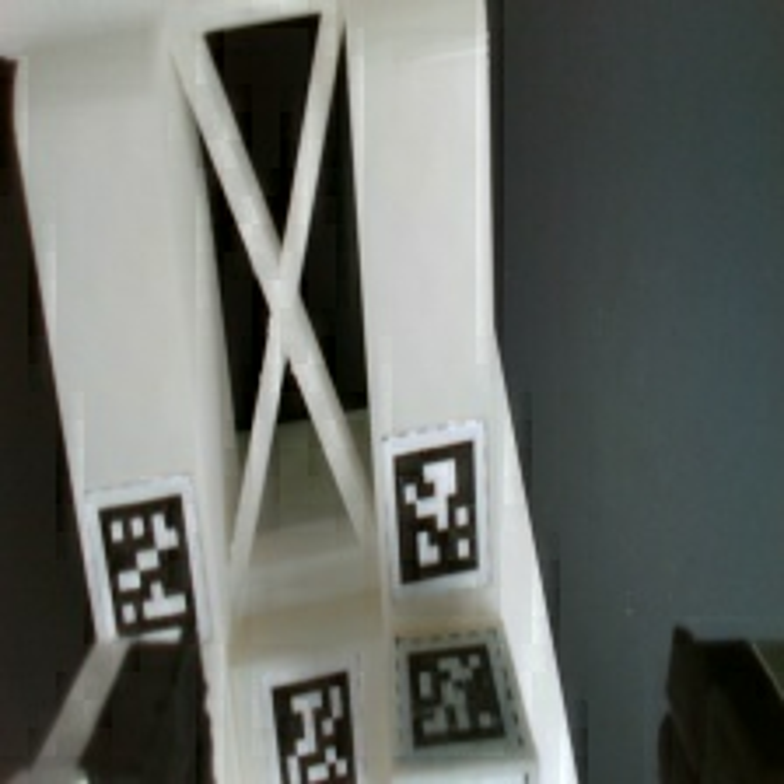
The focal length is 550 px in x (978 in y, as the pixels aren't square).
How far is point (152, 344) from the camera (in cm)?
12.6
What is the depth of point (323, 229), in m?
0.218
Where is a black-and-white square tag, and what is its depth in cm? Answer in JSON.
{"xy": [435, 481], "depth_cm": 13.5}
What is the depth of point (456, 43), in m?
0.119
